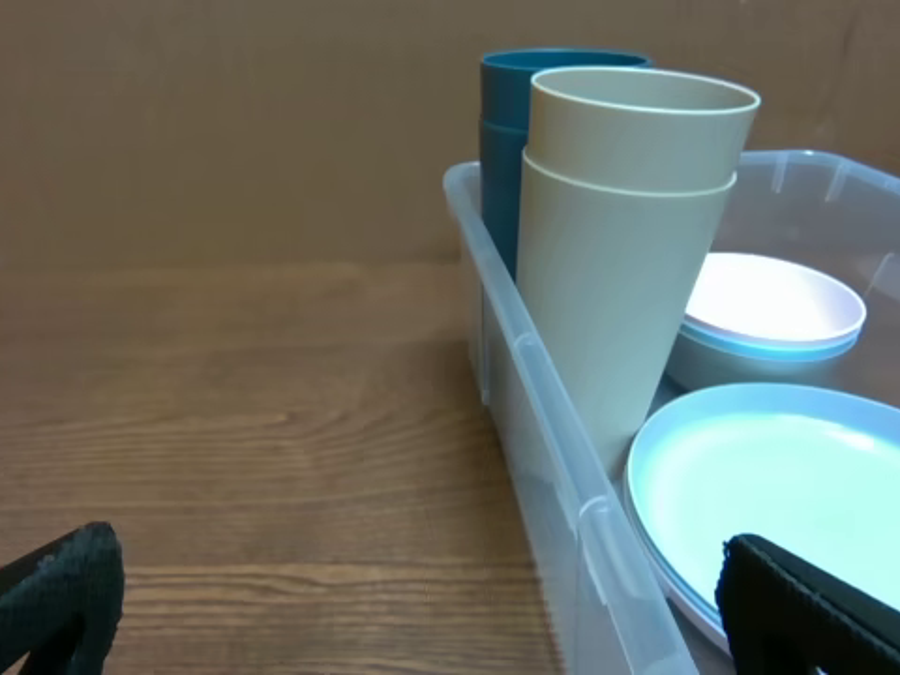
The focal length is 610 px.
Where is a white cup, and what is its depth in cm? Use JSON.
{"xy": [638, 130], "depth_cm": 21.8}
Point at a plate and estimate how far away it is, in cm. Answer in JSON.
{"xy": [801, 465], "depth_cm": 32.2}
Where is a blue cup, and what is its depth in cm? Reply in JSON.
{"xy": [509, 66], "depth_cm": 31.0}
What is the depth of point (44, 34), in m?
0.510
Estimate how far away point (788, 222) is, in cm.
43.5
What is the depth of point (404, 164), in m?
0.571
